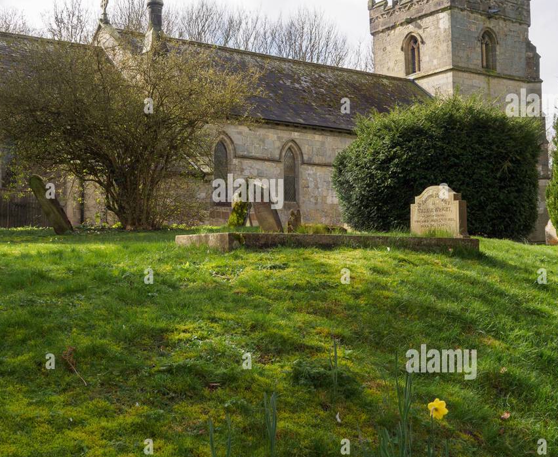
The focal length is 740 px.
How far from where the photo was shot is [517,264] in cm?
1116

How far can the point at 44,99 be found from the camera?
15.1 m

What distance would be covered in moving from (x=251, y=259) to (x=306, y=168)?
678 inches

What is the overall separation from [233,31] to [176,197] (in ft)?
109

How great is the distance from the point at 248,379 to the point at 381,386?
1.12 m

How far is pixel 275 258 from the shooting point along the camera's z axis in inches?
375

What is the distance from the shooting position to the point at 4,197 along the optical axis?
62.7 ft

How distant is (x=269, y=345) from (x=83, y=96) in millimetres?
10109

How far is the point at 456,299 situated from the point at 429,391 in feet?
8.43

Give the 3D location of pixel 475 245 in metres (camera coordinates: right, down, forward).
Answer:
(2.95, 0.25, 11.18)

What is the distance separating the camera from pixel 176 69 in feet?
52.9

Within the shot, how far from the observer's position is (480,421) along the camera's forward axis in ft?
19.9

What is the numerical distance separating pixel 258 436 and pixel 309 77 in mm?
26168

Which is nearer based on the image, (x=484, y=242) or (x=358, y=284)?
(x=358, y=284)

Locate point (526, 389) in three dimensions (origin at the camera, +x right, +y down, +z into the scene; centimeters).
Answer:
(224, 146, 677)

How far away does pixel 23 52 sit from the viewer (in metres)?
17.1

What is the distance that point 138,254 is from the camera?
10.2m

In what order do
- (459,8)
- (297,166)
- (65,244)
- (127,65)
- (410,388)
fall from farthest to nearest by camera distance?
(459,8) > (297,166) > (127,65) > (65,244) > (410,388)

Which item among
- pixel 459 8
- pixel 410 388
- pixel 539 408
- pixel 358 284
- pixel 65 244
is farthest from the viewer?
pixel 459 8

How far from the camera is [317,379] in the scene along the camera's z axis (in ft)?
20.0

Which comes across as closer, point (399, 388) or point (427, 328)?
point (399, 388)

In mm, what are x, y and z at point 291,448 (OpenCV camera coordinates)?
(85, 1527, 5126)

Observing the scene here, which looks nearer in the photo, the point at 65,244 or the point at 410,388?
the point at 410,388
